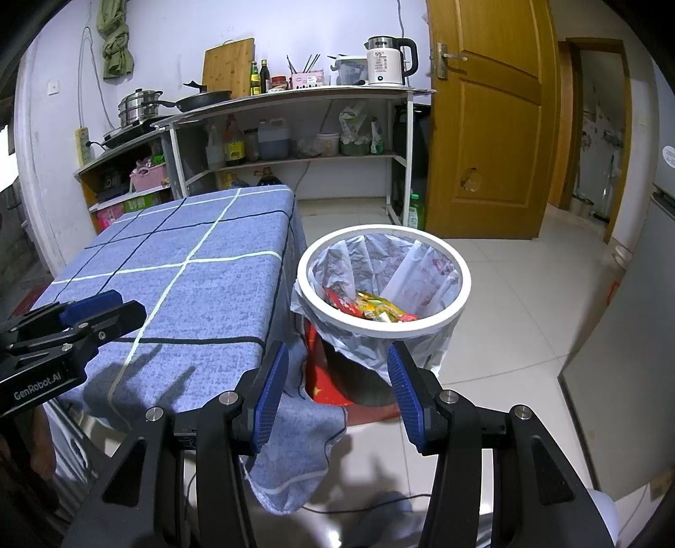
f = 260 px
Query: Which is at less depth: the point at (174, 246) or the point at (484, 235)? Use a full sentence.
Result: Of the point at (484, 235) and the point at (174, 246), the one nearer the lens is the point at (174, 246).
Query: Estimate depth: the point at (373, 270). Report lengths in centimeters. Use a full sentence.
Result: The distance between the lens and the point at (373, 270) is 47.5 centimeters.
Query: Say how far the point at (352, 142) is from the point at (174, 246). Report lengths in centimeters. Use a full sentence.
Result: The estimated distance from the point at (174, 246) to the point at (352, 142) is 103.7 centimeters.
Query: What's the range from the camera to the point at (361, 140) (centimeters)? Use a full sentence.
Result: By my estimate, the point at (361, 140) is 112.9 centimeters from the camera.
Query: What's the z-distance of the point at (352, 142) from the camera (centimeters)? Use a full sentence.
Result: The point at (352, 142) lies at roughly 113.4 centimeters from the camera.
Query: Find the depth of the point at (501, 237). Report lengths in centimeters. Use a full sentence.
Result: In camera coordinates, the point at (501, 237) has a depth of 124.2 centimeters.
